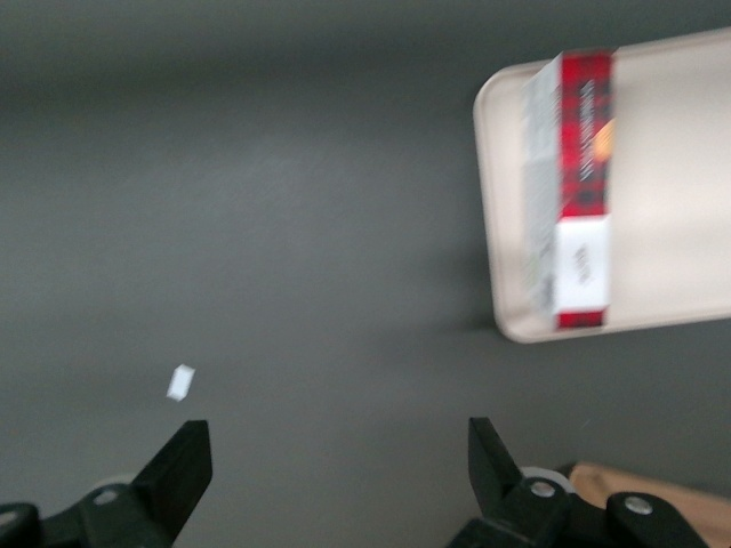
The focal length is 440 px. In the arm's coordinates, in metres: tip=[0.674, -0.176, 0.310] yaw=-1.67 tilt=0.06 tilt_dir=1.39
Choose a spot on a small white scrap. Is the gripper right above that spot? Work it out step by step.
Small white scrap: at (178, 383)
Going straight down, the gripper lands at: (372, 283)
Offset right in the image ≈ -0.221 m
Offset up in the image ≈ -0.113 m
Image right, in the arm's axes = (cos(yaw), sin(yaw)) = (cos(-1.67), sin(-1.67)) = (-0.099, -0.995)
Image up, in the arm's axes = (-sin(yaw), cos(yaw)) = (0.995, -0.099)
Move = offset right * image right + offset up * image up = -0.221 * (-0.099, -0.995) + (-0.113) * (0.995, -0.099) = (-0.091, 0.231) m
New position = tip + move = (0.674, -0.176) + (-0.091, 0.231) = (0.583, 0.055) m
Length of the move = sqrt((-0.091)^2 + 0.231^2) = 0.248 m
Lined up (within 0.02 m)? 0.248 >= 0.02, so no
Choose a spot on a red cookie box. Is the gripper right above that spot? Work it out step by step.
Red cookie box: at (577, 194)
Going straight down, the gripper lands at: (372, 283)
Offset right in the image ≈ 0.167 m
Offset up in the image ≈ 0.086 m
Image right, in the arm's axes = (cos(yaw), sin(yaw)) = (cos(-1.67), sin(-1.67)) = (-0.099, -0.995)
Image up, in the arm's axes = (-sin(yaw), cos(yaw)) = (0.995, -0.099)
Move = offset right * image right + offset up * image up = 0.167 * (-0.099, -0.995) + 0.086 * (0.995, -0.099) = (0.069, -0.175) m
New position = tip + move = (0.674, -0.176) + (0.069, -0.175) = (0.743, -0.351) m
Length of the move = sqrt(0.069^2 + (-0.175)^2) = 0.188 m
Lined up (within 0.02 m)? 0.188 >= 0.02, so no
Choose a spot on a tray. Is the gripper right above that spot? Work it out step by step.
Tray: at (674, 171)
Going straight down, the gripper lands at: (372, 283)
Offset right in the image ≈ 0.293 m
Offset up in the image ≈ 0.109 m
Image right, in the arm's axes = (cos(yaw), sin(yaw)) = (cos(-1.67), sin(-1.67)) = (-0.099, -0.995)
Image up, in the arm's axes = (-sin(yaw), cos(yaw)) = (0.995, -0.099)
Move = offset right * image right + offset up * image up = 0.293 * (-0.099, -0.995) + 0.109 * (0.995, -0.099) = (0.079, -0.302) m
New position = tip + move = (0.674, -0.176) + (0.079, -0.302) = (0.753, -0.478) m
Length of the move = sqrt(0.079^2 + (-0.302)^2) = 0.312 m
Lined up (within 0.02 m)? 0.312 >= 0.02, so no
